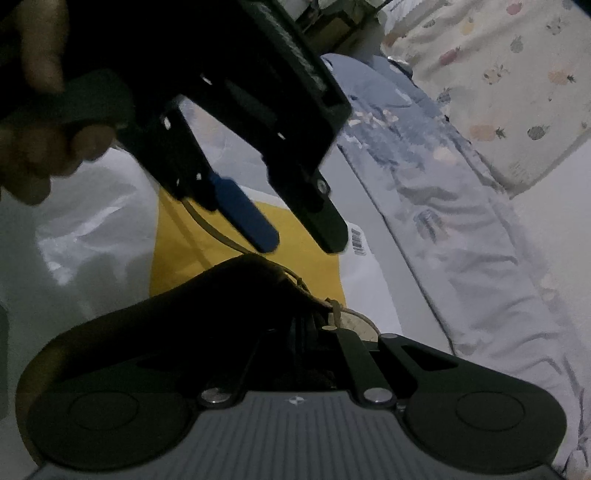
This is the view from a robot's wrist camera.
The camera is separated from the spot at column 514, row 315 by 21.5 inches.
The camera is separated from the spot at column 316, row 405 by 2.1 inches.
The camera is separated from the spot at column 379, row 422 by 1.8 inches.
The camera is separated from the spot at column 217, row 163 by 11.2 inches.
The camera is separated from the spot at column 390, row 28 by 45.4 inches.
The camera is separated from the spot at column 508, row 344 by 20.3 inches.
